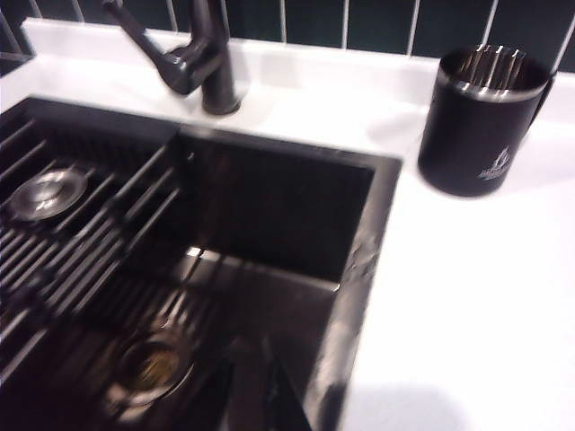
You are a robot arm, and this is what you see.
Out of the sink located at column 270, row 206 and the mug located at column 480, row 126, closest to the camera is the mug.
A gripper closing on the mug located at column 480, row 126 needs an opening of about 83 mm.
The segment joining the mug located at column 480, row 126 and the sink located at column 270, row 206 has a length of 255 mm.
